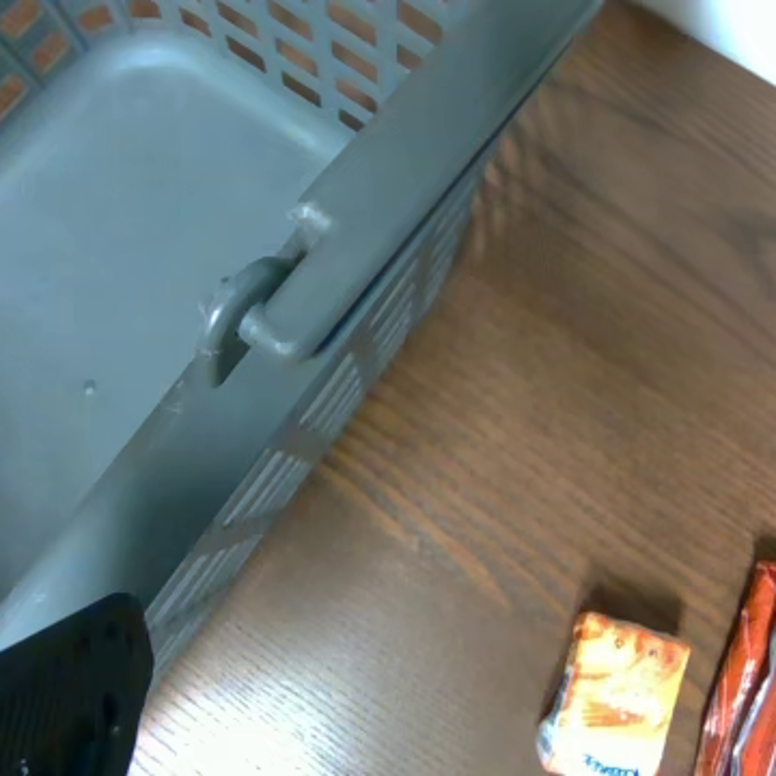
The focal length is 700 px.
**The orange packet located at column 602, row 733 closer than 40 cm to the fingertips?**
yes

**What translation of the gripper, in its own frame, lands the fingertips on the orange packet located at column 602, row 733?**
5.9 cm right, 21.1 cm down, 14.7 cm forward

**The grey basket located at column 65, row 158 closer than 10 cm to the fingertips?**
no

